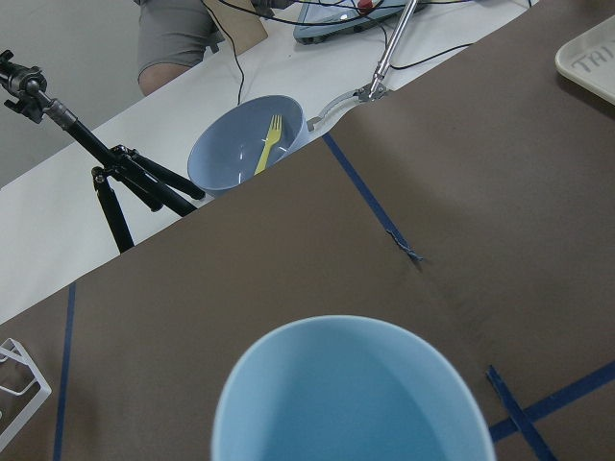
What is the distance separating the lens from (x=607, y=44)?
18.46 inches

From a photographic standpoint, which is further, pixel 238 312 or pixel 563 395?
pixel 238 312

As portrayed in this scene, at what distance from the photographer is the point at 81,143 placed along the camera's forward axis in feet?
1.838

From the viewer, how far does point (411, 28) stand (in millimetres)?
830

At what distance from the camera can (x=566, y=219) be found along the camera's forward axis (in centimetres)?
37.7

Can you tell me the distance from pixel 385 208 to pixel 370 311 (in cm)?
11.7

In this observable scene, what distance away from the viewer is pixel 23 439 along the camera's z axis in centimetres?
47.7

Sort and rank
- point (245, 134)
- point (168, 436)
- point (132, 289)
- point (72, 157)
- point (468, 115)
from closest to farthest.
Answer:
point (168, 436) < point (468, 115) < point (132, 289) < point (245, 134) < point (72, 157)

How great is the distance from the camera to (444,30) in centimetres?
78.7

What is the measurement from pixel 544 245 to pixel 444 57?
48.4cm

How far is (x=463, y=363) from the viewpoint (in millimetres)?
341

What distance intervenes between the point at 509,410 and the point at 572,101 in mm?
317

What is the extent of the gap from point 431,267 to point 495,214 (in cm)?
7.6

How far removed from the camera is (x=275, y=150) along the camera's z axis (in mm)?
710

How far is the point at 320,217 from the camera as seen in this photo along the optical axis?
1.623 feet

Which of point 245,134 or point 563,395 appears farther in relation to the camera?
point 245,134

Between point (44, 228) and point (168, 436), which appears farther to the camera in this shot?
point (44, 228)

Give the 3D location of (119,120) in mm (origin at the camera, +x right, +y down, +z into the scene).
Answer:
(-471, -282, 1118)

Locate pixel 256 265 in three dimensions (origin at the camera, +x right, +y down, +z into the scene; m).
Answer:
(-0.057, 0.036, 0.491)

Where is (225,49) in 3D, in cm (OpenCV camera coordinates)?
(-20.5, -45.6, 110.8)

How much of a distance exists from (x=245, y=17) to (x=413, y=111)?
0.635 metres

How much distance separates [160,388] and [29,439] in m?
0.167

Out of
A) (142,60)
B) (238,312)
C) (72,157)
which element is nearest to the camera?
(238,312)
